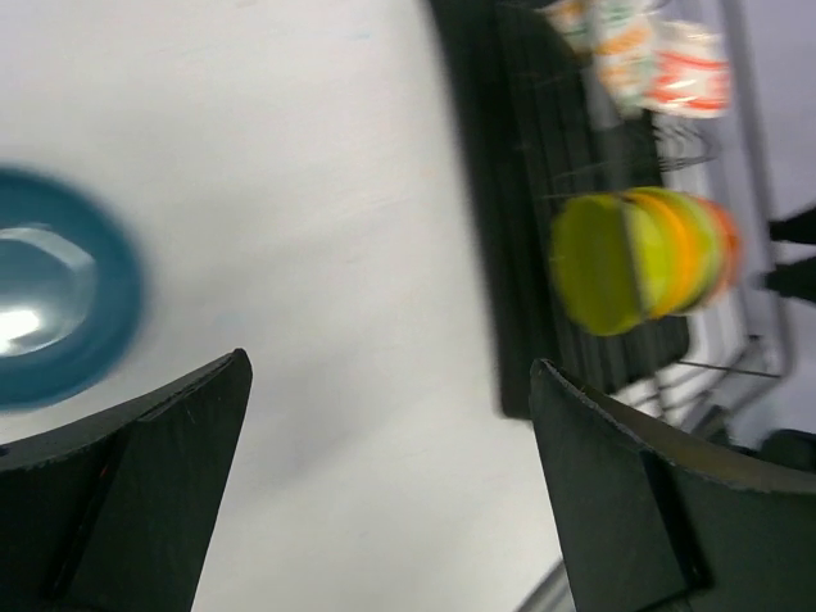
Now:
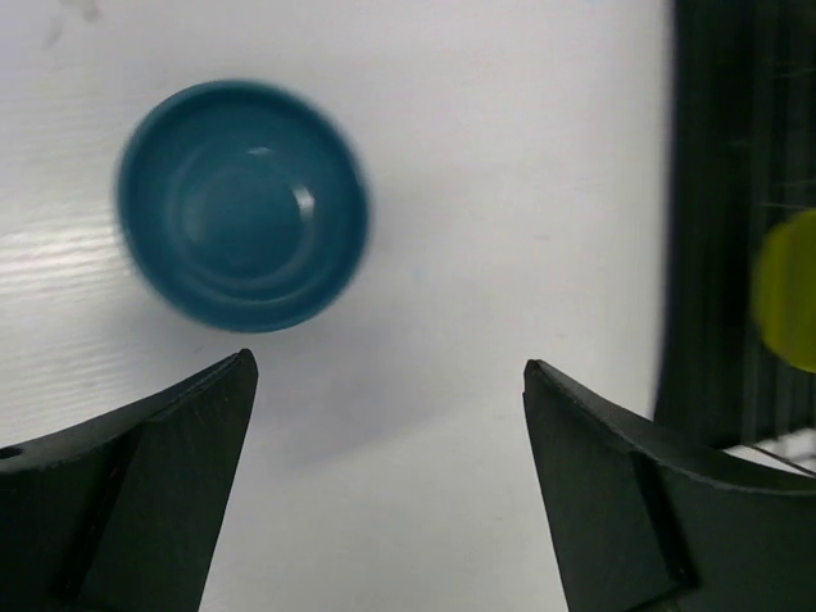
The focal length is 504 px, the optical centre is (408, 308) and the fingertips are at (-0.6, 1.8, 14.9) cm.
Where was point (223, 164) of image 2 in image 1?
out of view
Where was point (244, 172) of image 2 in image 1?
[7, 255]
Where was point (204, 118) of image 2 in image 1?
out of view
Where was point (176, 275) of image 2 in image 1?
out of view
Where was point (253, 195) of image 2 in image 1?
[17, 275]
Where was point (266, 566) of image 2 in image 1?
out of view
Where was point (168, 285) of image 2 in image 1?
out of view
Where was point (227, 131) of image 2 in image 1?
out of view
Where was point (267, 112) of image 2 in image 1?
[8, 191]
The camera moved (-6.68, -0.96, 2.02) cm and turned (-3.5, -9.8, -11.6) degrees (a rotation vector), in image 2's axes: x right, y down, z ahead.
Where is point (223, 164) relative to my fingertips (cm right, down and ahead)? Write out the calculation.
Match in image 1: out of view, so can't triangulate
Estimated depth ≈ 25.8 cm
Right of the camera = (x - centre x) · depth / focal length = (223 - 408) · 25.8 / 504 = -9.5 cm
Down from the camera = (y - centre y) · depth / focal length = (164 - 308) · 25.8 / 504 = -7.4 cm
Offset = (right, down, depth) - fingertips = (-9.5, -7.4, 25.8) - (-0.6, 1.8, 14.9) = (-8.9, -9.2, 10.9) cm
Would the fingertips close on that exact spot? no
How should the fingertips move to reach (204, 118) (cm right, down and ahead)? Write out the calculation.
Match in image 1: out of view, so can't triangulate
Estimated depth ≈ 24.0 cm
Right of the camera = (x - centre x) · depth / focal length = (204 - 408) · 24.0 / 504 = -9.7 cm
Down from the camera = (y - centre y) · depth / focal length = (118 - 308) · 24.0 / 504 = -9.0 cm
Offset = (right, down, depth) - fingertips = (-9.7, -9.0, 24.0) - (-0.6, 1.8, 14.9) = (-9.1, -10.8, 9.1) cm
Would the fingertips close on that exact spot? no
